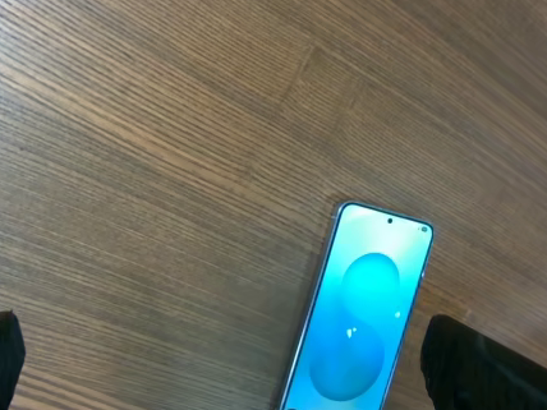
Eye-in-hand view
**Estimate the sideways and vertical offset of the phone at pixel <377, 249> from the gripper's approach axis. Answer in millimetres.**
90 mm right; 70 mm down

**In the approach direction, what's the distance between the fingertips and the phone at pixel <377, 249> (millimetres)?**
137 mm

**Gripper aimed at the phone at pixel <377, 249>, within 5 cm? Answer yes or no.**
No

